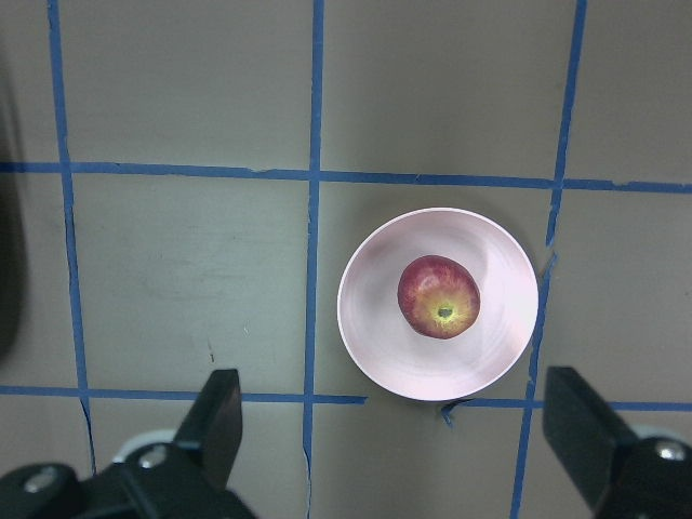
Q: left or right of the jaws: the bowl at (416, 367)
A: right
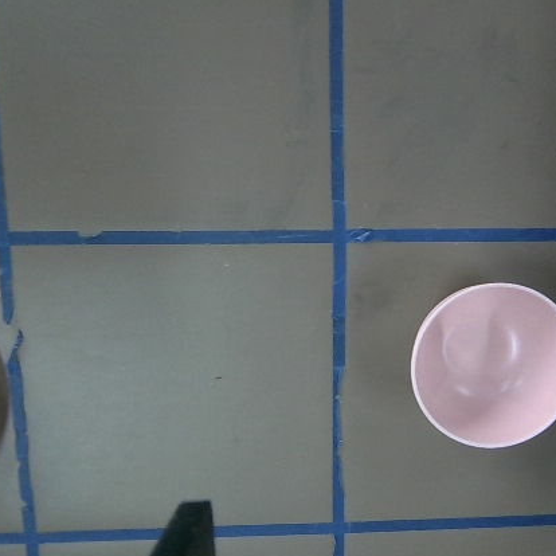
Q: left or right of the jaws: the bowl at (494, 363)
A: right
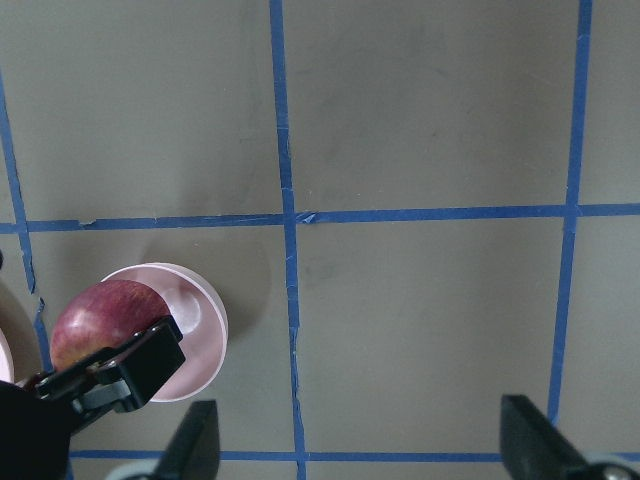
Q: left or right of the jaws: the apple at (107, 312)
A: left
